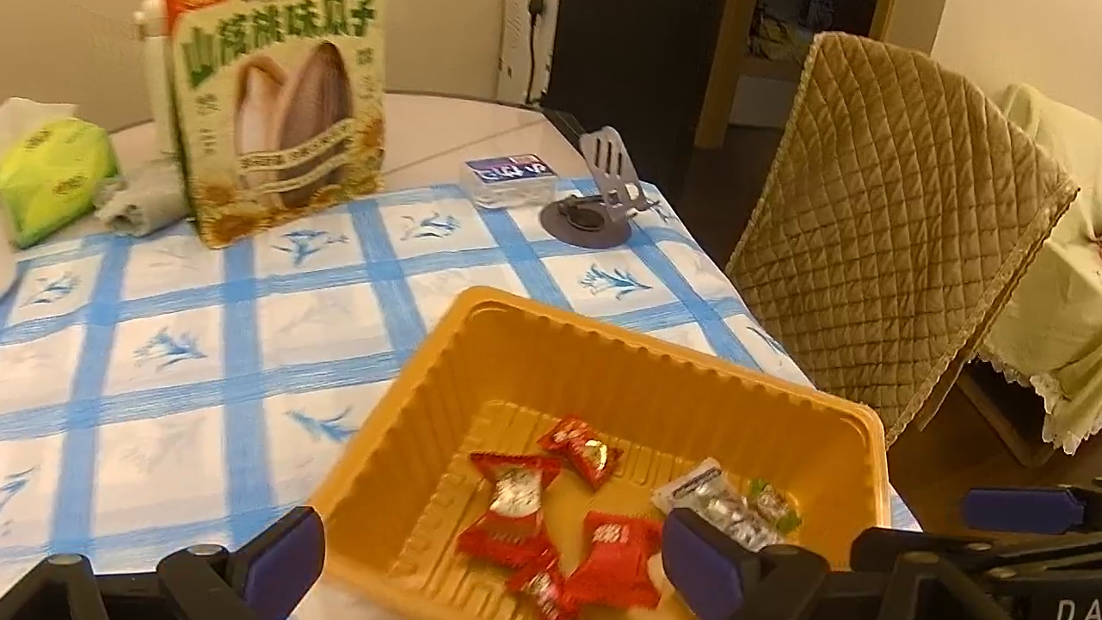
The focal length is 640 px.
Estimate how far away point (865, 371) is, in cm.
78.7
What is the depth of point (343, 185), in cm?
57.4
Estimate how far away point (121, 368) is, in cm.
40.4
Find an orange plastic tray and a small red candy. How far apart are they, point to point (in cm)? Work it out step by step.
Orange plastic tray: at (502, 365), depth ≈ 40.1 cm
Small red candy: at (594, 459), depth ≈ 36.4 cm
Difference in the image plane ≈ 7.5 cm
Depth difference = 40.1 - 36.4 = 3.7 cm
Straight-line distance = √(difference in the image plane² + depth difference²) = √(7.5² + 3.7²) = 8.4 cm
